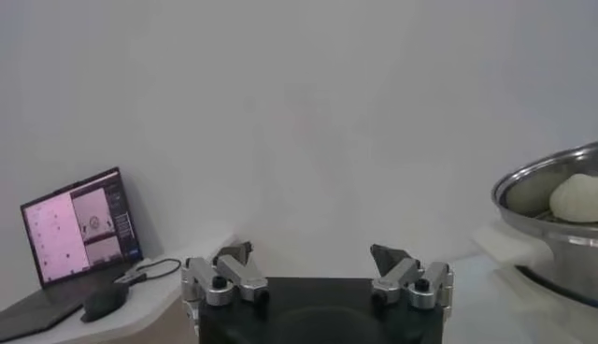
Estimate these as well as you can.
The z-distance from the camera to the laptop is 33.2 inches.
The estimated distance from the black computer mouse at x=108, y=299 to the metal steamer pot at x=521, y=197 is 26.2 inches.
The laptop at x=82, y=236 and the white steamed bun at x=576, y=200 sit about 41.9 inches from each other.
